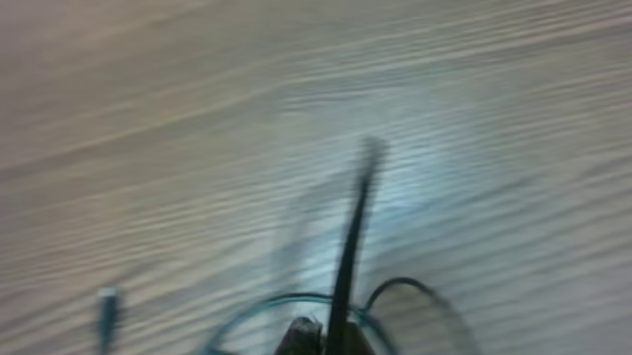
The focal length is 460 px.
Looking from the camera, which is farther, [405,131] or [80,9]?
[80,9]

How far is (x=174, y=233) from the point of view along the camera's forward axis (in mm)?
319

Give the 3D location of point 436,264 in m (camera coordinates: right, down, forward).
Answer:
(0.077, 0.056, 0.287)

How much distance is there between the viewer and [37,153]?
348mm

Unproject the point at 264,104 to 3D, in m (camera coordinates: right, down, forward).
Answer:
(-0.036, -0.052, 0.326)

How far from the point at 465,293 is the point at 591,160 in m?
0.118

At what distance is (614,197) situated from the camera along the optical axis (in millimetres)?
277

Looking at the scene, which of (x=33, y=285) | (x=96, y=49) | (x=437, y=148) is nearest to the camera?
(x=437, y=148)

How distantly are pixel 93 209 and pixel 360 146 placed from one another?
0.196 meters

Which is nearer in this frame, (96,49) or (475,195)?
(475,195)

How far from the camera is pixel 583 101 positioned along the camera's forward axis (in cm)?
29.1

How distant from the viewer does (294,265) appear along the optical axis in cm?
30.2

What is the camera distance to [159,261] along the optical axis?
12.50 inches

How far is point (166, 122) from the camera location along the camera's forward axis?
336 mm

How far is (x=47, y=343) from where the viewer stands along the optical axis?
12.60 inches

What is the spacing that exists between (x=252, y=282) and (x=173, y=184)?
0.295 feet

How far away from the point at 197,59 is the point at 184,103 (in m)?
0.035

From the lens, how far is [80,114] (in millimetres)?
349

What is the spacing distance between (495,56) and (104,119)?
0.935 ft

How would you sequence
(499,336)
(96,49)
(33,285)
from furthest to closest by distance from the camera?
(96,49) → (33,285) → (499,336)

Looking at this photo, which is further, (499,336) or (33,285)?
(33,285)

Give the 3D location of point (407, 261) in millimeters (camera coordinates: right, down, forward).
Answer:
(59, 54, 290)

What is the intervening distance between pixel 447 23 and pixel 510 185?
122mm
